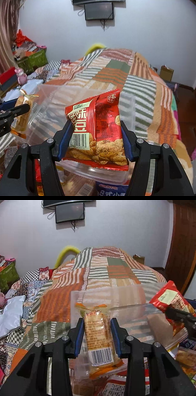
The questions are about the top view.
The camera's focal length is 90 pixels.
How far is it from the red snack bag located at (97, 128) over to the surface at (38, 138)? 19.7 centimeters
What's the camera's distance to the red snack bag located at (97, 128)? 9.3 centimeters
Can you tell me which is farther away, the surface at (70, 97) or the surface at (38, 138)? the surface at (70, 97)
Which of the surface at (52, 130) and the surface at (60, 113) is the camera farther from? the surface at (60, 113)
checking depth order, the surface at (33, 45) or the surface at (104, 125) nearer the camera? the surface at (104, 125)
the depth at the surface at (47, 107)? 26.4 centimeters
